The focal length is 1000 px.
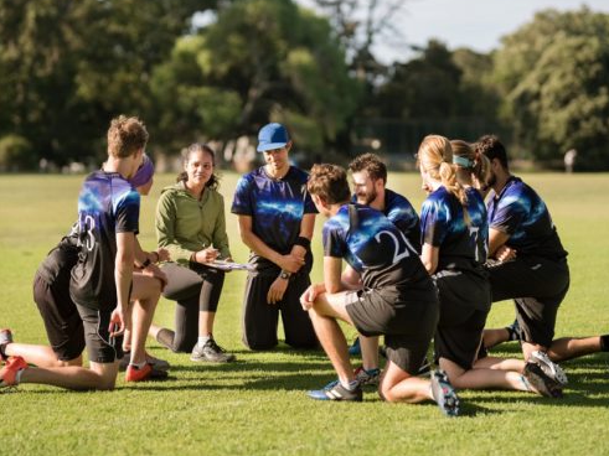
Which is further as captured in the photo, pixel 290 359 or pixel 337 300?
pixel 290 359

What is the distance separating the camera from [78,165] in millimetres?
70877

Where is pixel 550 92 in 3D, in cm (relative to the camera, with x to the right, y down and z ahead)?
(1752, -969, 7129)

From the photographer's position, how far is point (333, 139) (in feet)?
238

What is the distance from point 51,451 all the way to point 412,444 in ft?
6.60

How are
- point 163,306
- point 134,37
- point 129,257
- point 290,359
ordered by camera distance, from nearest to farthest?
point 129,257 < point 290,359 < point 163,306 < point 134,37

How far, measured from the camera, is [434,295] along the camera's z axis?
6.53 m

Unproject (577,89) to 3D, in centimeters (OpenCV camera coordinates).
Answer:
(1936, -981, 7091)

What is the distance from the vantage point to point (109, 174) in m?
7.01

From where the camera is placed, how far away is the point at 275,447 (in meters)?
5.59

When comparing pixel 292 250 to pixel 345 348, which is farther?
pixel 292 250

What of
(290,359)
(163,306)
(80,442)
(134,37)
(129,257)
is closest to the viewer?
(80,442)

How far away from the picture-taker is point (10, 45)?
7188 cm

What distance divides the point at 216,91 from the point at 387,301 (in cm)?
6356

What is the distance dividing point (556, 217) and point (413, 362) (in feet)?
66.3

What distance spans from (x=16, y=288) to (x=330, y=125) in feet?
188

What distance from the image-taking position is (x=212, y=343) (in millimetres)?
8494

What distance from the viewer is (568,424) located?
6.04m

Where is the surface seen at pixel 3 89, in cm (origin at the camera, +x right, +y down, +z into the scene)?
(-2046, -939, 6811)

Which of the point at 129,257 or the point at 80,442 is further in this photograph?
the point at 129,257

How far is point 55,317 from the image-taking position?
24.1 feet

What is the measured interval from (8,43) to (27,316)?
6546 cm

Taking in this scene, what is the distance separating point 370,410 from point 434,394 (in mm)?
458
